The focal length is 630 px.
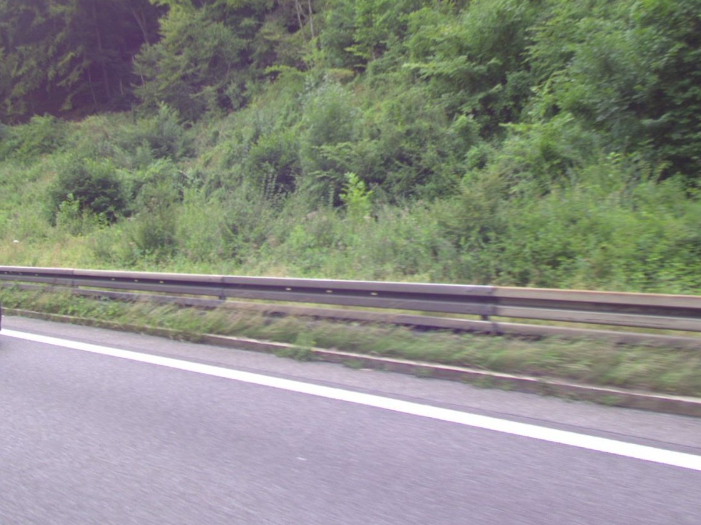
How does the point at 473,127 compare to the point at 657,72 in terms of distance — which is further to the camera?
the point at 473,127

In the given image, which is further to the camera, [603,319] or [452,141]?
[452,141]

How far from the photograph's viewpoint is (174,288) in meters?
9.91

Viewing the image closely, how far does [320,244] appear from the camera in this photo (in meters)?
14.6

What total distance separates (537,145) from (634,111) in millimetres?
4742

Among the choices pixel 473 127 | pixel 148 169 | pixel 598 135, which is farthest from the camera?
pixel 148 169

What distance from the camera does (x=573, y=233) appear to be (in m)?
10.9

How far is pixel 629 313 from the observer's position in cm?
623

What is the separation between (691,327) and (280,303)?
4601mm

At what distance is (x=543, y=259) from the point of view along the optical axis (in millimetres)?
10929

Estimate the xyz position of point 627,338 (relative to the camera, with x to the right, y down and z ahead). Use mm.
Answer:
(2476, 660, 6168)

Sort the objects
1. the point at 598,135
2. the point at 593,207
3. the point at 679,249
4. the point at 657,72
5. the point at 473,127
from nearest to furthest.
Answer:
the point at 679,249 → the point at 593,207 → the point at 657,72 → the point at 598,135 → the point at 473,127

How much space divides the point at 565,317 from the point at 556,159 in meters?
13.0

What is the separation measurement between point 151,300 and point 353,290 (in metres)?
3.71

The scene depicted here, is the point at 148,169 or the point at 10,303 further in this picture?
the point at 148,169

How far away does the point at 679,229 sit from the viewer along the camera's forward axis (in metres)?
10.8

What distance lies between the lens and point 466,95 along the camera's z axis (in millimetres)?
25845

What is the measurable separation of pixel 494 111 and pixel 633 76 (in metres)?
10.2

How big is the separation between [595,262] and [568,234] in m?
0.90

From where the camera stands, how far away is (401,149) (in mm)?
24248

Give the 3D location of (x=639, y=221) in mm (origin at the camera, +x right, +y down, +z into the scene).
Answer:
(4395, -637, 10429)

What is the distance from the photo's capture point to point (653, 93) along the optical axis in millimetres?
15915

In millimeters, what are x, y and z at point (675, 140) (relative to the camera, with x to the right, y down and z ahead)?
(7380, -2757, 15577)
